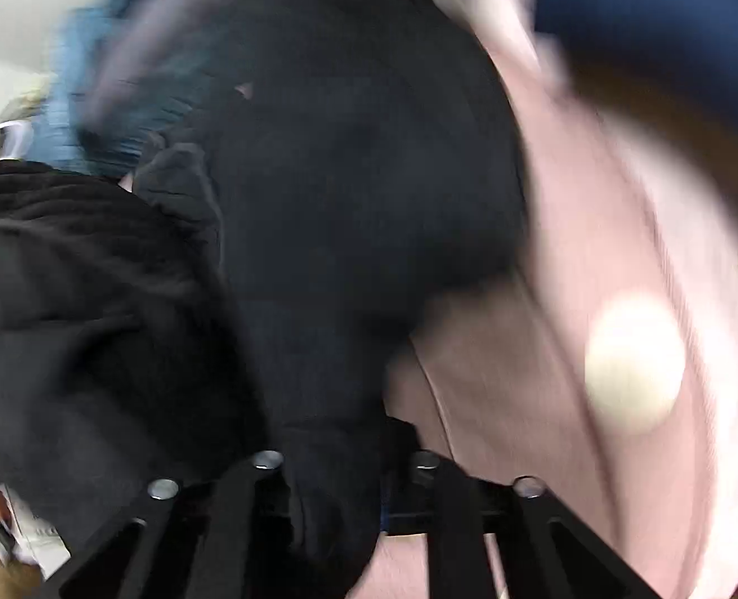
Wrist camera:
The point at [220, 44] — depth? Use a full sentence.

The point at [220, 44] is at a depth of 59.8 centimeters.

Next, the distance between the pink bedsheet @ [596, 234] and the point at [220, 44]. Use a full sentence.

The distance separating the pink bedsheet @ [596, 234] and the point at [220, 44] is roughly 85.3 centimeters.

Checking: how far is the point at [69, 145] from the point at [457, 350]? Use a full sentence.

A string stretched from the point at [69, 145] to the point at [457, 350] would measure 152.7 centimeters.

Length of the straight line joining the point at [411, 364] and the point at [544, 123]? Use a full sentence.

The distance separating the point at [411, 364] and the point at [544, 123] is roughly 20.0 centimeters.

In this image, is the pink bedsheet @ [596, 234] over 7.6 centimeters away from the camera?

Yes

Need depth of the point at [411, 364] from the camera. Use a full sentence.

Measured from the camera, the point at [411, 364] is 23.5 centimeters away.

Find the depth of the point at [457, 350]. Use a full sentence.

The z-distance from the camera to the point at [457, 350] is 22.3 centimeters.

